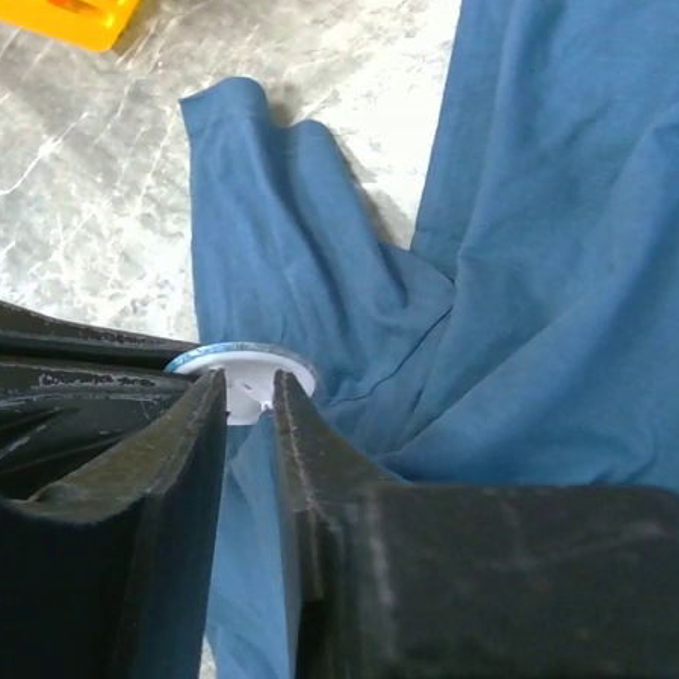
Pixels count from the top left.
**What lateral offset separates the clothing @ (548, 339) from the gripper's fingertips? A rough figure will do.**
4 inches to the right

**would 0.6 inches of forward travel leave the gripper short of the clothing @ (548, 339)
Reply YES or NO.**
YES

